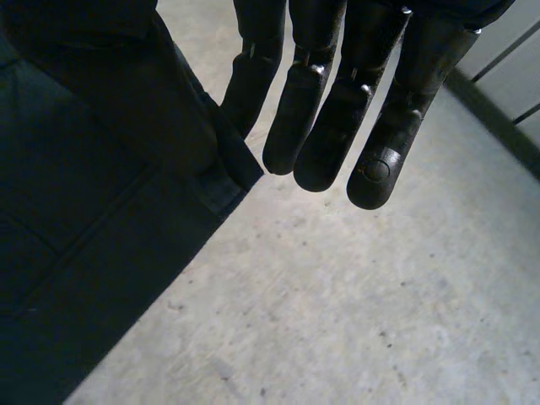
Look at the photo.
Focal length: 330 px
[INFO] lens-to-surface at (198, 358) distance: 48.1 cm
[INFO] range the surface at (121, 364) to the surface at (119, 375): 1.4 cm
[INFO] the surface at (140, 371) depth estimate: 44.9 cm
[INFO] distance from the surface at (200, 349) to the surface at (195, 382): 4.3 cm
